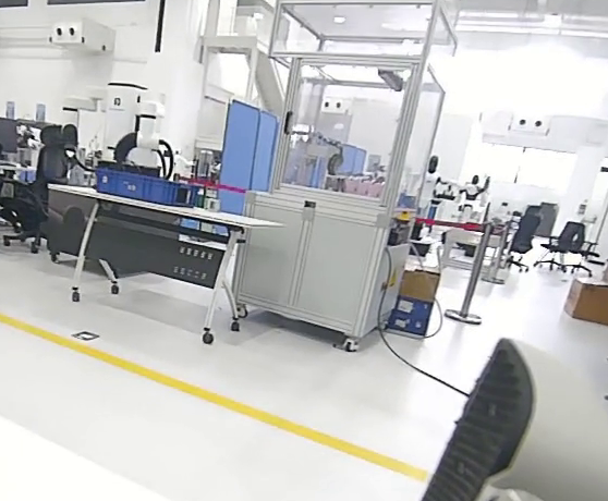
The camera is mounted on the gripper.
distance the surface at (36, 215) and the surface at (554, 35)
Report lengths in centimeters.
Approximately 632 centimeters.

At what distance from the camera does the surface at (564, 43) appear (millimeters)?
Approximately 7165 millimeters.

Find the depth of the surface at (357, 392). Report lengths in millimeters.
Approximately 2747 millimeters.

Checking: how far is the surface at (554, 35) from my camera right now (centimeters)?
Approximately 718 centimeters.

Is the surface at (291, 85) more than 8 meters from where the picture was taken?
No.

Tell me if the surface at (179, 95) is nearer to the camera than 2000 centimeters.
Yes.

